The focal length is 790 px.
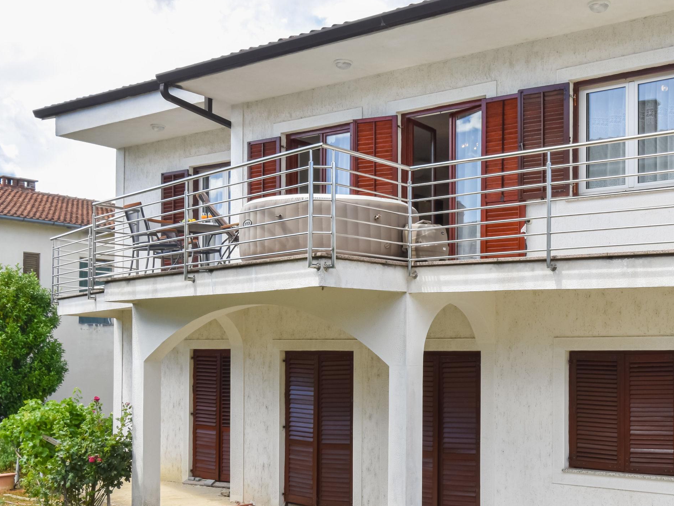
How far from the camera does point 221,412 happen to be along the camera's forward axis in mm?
13615

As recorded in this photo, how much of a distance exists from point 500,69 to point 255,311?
5238mm

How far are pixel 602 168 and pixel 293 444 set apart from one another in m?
5.98

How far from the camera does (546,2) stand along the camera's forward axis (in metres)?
8.51

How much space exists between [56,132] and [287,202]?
7.99 metres

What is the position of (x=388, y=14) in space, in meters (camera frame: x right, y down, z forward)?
(0.59, -2.74, 9.02)

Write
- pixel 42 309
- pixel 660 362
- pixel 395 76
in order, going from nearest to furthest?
pixel 660 362 < pixel 395 76 < pixel 42 309

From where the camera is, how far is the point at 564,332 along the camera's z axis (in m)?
9.20

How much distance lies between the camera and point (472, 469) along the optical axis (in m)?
9.98

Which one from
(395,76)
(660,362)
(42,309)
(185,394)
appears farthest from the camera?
(42,309)

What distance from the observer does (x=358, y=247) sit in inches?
337

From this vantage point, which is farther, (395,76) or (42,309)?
(42,309)

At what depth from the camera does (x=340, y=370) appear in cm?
1134

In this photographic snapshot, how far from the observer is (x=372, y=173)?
10934 millimetres

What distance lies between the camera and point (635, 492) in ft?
28.3

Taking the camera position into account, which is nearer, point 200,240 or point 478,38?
point 478,38

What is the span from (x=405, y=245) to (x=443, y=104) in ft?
8.87

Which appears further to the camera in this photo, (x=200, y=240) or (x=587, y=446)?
(x=200, y=240)

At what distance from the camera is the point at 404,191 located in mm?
11057

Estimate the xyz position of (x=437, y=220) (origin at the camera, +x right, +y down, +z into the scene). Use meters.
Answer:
(1.58, -0.51, 12.35)

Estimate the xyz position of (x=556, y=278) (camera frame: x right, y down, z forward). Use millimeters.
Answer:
(2116, 242, 7598)

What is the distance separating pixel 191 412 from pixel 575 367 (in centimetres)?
733

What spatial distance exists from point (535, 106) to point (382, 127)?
216cm
